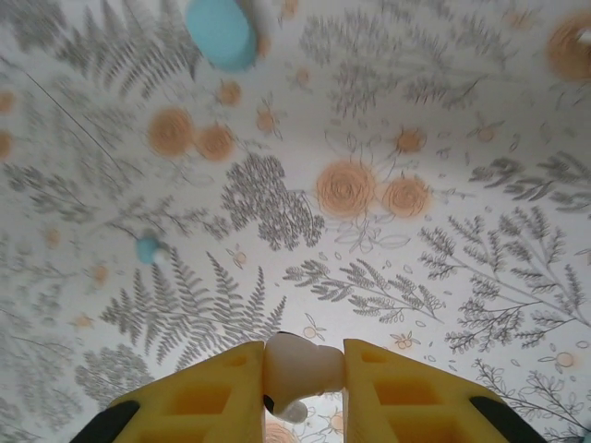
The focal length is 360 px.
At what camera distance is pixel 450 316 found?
0.773ft

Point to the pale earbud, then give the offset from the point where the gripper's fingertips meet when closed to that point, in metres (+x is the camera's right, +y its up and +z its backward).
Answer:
(298, 362), offset (-0.001, 0.002, 0.008)

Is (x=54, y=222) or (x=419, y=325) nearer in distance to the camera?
(x=419, y=325)

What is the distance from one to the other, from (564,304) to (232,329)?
22.2 centimetres

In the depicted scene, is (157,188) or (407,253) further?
(157,188)

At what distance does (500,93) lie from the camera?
23.3cm

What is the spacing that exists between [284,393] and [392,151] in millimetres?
197

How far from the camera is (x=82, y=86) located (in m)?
0.31

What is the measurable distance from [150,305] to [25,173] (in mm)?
171

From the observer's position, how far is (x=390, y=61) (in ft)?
0.82

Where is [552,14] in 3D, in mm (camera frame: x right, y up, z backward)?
(163, 132, -228)

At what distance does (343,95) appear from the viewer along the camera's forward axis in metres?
0.26

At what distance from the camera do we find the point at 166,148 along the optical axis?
11.31 inches

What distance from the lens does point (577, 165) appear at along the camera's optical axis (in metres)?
0.22

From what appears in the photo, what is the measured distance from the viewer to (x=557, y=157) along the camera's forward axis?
0.23m

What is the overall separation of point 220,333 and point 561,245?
23.9 cm

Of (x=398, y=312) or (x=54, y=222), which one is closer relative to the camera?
(x=398, y=312)

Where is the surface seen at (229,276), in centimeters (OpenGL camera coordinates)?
(-5.2, -4.1, -27.1)
